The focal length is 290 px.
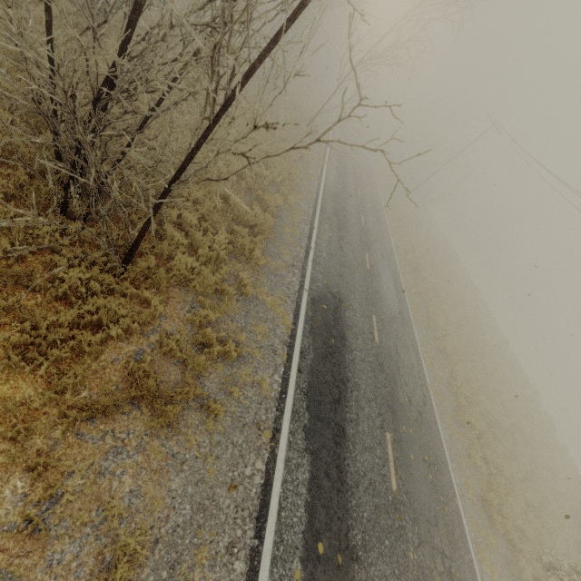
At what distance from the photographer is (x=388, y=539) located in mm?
6516

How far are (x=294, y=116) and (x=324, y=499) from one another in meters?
25.7

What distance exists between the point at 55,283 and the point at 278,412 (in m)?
5.05

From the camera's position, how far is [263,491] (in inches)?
215

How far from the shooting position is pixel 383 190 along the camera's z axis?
33031 mm

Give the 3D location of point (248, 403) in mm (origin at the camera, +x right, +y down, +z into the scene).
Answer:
(-924, 2473, 6355)

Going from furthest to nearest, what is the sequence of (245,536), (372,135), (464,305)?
1. (372,135)
2. (464,305)
3. (245,536)

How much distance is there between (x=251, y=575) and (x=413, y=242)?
26810 mm

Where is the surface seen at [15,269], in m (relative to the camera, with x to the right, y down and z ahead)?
(-4.24, -0.33, 4.48)

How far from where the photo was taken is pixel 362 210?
20.8m

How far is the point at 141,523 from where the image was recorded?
13.4ft

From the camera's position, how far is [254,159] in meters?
3.22

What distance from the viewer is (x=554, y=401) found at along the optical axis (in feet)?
111

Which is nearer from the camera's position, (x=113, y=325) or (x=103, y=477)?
(x=103, y=477)

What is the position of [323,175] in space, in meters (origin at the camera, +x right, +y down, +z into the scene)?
(2.21, -7.67, 19.41)

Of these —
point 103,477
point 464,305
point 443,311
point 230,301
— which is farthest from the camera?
point 464,305

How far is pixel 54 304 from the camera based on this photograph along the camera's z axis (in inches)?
188

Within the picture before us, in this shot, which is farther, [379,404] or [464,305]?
[464,305]

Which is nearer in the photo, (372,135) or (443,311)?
(443,311)

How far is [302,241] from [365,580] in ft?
33.5

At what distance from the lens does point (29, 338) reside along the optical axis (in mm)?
4367

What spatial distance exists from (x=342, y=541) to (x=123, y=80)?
896 cm

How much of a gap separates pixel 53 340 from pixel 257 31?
230 inches
